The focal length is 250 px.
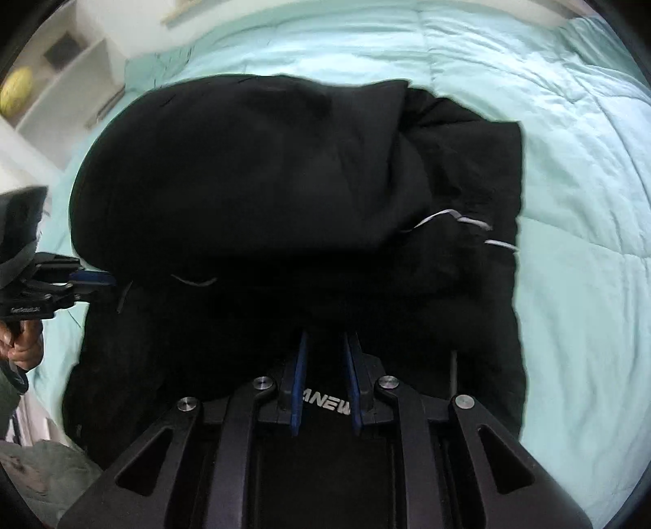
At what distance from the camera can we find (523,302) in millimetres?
178

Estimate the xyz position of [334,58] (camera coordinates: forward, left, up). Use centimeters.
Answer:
(35.7, -2.1, 40.6)

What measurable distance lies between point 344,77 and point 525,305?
16.22 inches

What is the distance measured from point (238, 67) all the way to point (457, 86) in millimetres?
464

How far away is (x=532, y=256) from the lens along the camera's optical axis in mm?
187

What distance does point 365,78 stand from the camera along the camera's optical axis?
32.0cm

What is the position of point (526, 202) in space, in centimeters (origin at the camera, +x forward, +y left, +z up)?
(20.4, -22.2, 7.5)

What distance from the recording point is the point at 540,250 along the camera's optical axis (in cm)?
18.6

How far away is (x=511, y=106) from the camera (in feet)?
0.811

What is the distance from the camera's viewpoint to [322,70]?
34.8cm

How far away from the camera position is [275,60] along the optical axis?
39.4 centimetres

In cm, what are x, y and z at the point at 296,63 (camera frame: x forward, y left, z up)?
(37.5, 5.5, 41.2)

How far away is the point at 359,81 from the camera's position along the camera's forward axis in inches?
12.60

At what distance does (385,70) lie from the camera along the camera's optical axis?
32.1 centimetres
